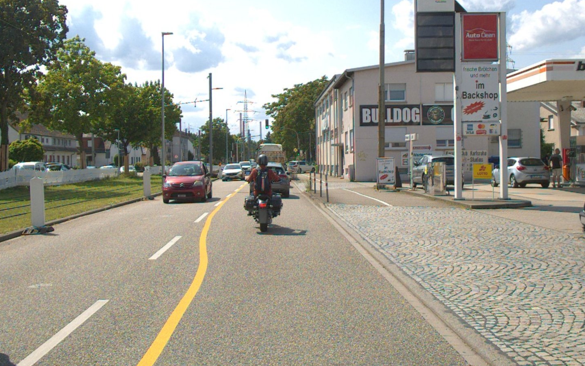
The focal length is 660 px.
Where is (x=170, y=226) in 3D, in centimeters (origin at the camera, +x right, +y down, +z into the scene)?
(-289, 97, 1547)

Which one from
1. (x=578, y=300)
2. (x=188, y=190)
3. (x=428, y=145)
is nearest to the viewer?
(x=578, y=300)

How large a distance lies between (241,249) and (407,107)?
36371 millimetres

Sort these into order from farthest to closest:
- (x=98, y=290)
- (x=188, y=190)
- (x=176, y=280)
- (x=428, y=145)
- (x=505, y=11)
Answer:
(x=428, y=145), (x=188, y=190), (x=505, y=11), (x=176, y=280), (x=98, y=290)

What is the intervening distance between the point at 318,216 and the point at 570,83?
1427cm

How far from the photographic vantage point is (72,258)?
10.6 metres

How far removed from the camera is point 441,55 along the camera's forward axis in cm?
2197

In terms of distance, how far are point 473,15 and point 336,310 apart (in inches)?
681

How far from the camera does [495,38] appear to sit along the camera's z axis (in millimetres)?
21948

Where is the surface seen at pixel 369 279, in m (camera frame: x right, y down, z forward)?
(1.01, 1.21, 8.66)

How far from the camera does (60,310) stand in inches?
274

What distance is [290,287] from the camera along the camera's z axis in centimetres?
809

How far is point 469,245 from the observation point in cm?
1157

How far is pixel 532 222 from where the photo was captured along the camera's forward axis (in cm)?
1499

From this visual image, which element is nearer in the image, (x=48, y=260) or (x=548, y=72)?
(x=48, y=260)

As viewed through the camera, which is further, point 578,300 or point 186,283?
point 186,283

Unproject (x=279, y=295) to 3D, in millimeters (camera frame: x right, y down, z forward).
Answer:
(-149, 1251, 7700)

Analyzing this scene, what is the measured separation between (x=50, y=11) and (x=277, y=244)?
2948 cm

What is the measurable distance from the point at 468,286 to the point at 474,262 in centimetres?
177

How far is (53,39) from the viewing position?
1501 inches

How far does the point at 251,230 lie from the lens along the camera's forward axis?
14191 millimetres

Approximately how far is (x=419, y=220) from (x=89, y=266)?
8955 millimetres

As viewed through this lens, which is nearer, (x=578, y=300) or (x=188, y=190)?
(x=578, y=300)
